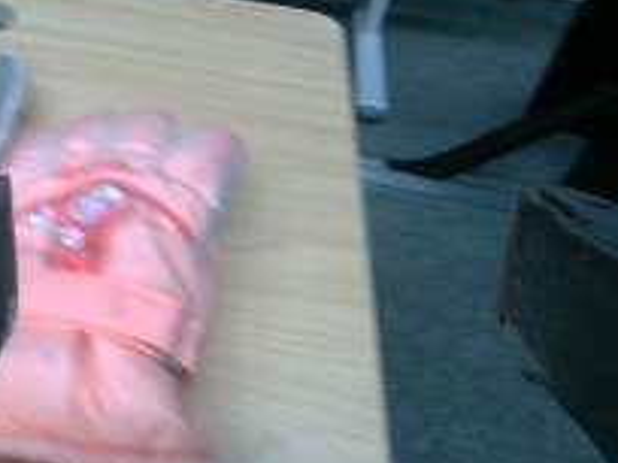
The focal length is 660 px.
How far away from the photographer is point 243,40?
0.45 metres

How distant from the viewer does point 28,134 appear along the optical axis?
329 mm

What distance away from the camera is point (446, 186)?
1371mm

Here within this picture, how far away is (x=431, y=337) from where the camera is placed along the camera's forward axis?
3.581ft

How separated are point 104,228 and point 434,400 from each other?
851 millimetres

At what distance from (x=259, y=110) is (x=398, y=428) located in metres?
0.68

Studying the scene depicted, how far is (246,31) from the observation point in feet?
1.49

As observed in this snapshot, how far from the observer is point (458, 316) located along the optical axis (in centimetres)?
113.7

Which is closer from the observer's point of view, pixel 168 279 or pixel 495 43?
pixel 168 279

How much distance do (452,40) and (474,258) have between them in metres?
0.83

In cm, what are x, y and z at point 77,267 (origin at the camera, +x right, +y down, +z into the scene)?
(-8.0, 1.3, 22.0)

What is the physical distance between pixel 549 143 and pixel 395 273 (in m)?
0.61

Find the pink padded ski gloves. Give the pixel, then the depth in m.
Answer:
(53, 264), 0.222 m

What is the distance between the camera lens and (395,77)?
1637 millimetres

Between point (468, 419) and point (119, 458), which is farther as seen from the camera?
point (468, 419)

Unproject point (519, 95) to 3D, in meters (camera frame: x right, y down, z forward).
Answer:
(0.506, -0.337, 1.704)

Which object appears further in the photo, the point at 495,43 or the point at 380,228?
the point at 495,43

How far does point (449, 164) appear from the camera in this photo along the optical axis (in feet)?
4.36
